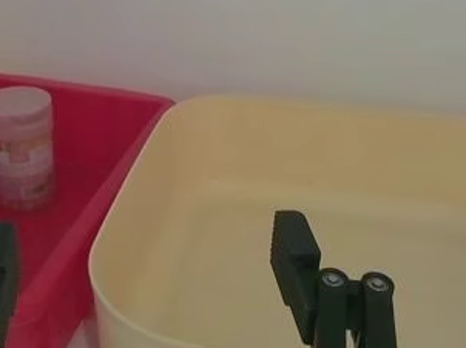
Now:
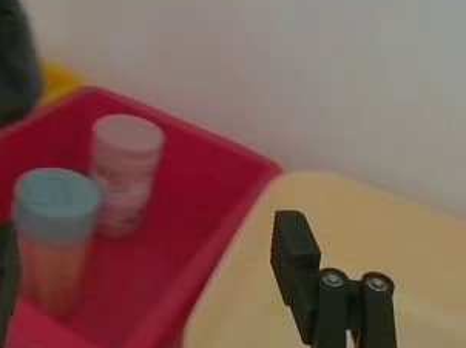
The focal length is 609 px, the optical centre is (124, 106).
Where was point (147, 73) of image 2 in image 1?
[30, 49]
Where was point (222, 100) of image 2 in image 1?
[108, 57]
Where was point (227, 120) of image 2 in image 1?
[118, 75]
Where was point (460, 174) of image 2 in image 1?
[338, 67]
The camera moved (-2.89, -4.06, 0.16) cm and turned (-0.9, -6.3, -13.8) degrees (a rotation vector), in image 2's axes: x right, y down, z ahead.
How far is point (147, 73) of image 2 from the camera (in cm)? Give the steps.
Same point in image 1: (30, 49)
Lens distortion: small
With the camera's turn undone = (30, 49) rotated by (0.9, 6.3, 13.8) degrees = (114, 27)
Parallax in y = 27 - 73 = -46 px
Pixels from centre = 27 - 106 = -79 px
Depth = (focal length · move down - pixels from centre · move ahead) / parallax = (609 · (-4.06) - (-79) · 0.16) / (-46) = (-2472.54 - (-12.64)) / (-46) = -2459.9 / (-46) = 53.5 cm
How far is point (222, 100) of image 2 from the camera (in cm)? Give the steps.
Same point in image 1: (108, 57)
Lens distortion: small
With the camera's turn undone = (108, 57) rotated by (0.9, 6.3, 13.8) degrees = (188, 53)
Parallax in y = 53 - 100 = -47 px
Pixels from centre = 53 - 106 = -53 px
Depth = (focal length · move down - pixels from centre · move ahead) / parallax = (609 · (-4.06) - (-53) · 0.16) / (-47) = (-2472.54 - (-8.48)) / (-47) = -2464.06 / (-47) = 52.4 cm
